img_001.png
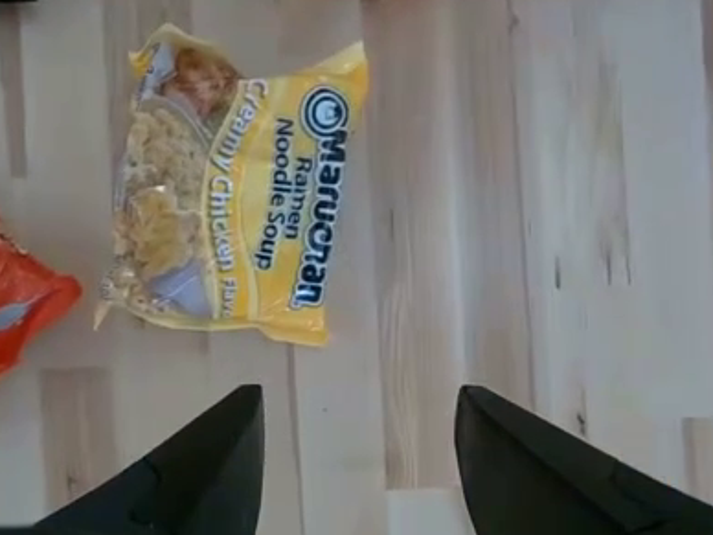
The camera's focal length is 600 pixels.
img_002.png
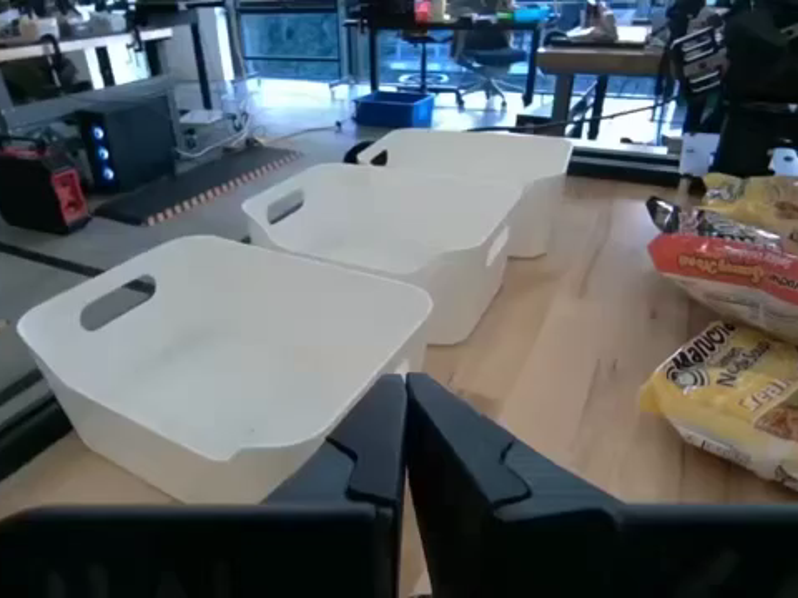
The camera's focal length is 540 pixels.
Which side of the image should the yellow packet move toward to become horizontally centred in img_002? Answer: Left
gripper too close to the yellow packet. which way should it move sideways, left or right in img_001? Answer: Right
